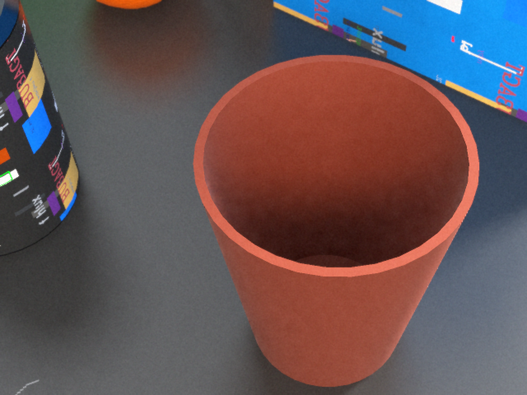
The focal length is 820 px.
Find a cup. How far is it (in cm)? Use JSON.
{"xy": [333, 203], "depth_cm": 32.6}
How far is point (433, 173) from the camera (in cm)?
27.9
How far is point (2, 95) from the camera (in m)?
0.295
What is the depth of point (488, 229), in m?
0.359
